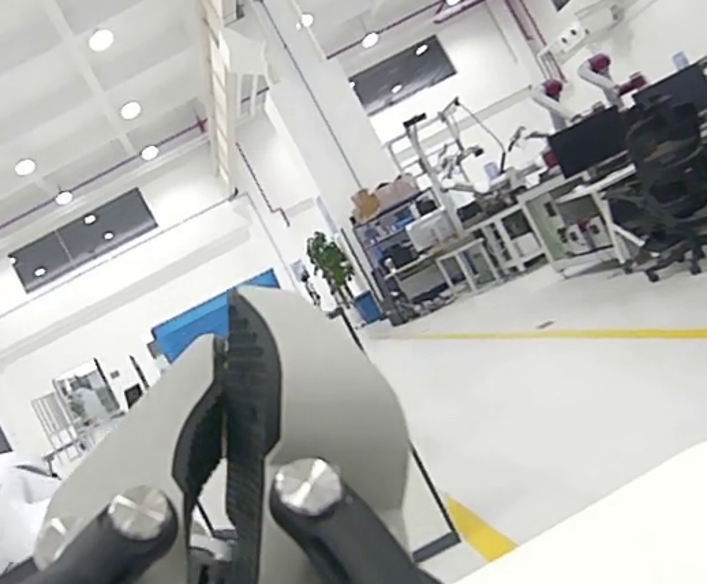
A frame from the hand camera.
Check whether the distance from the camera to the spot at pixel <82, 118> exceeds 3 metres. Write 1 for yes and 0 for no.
1
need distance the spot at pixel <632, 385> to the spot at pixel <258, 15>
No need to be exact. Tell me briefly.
Roughly 4.5 metres in a straight line.
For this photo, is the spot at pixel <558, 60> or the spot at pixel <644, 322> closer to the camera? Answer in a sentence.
It looks like the spot at pixel <644, 322> is nearer.
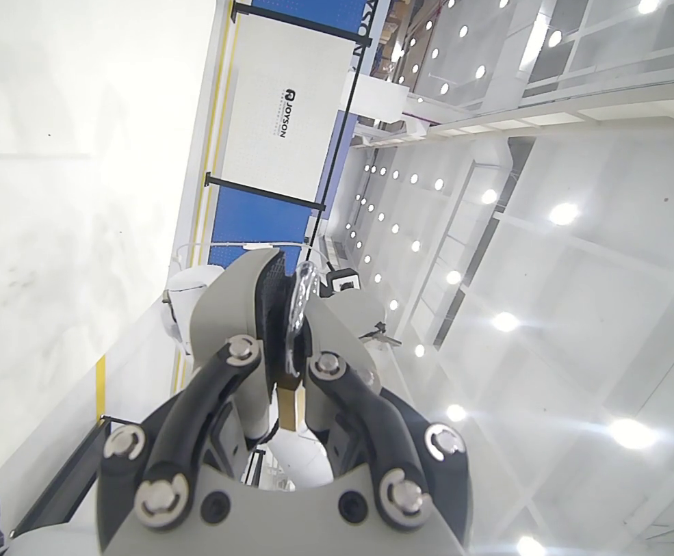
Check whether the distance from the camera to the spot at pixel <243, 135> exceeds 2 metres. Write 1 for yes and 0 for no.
1
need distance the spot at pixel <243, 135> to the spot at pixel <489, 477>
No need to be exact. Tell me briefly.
Roughly 9.2 metres in a straight line.
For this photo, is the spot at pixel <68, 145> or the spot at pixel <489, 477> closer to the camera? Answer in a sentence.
It looks like the spot at pixel <68, 145> is nearer.
